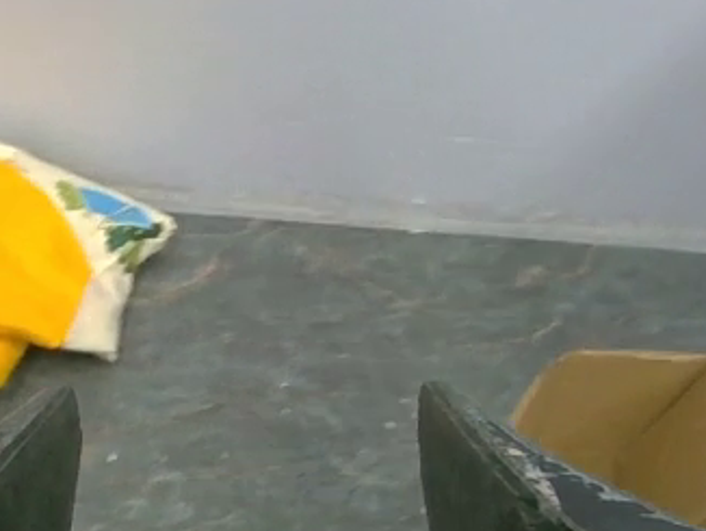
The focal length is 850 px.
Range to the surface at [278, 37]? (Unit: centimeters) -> 65.0
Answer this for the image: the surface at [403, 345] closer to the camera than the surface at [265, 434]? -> no
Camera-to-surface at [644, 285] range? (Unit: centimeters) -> 75.8
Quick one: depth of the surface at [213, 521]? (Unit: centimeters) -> 50.4
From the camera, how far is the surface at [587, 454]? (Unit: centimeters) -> 36.2
